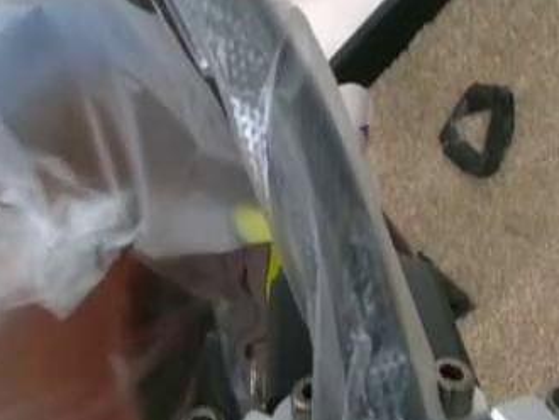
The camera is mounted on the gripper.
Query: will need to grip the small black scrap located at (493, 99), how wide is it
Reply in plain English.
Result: I'd estimate 0.052 metres.
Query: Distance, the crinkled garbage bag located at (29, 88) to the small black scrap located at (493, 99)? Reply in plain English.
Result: Around 0.412 metres, point to point.
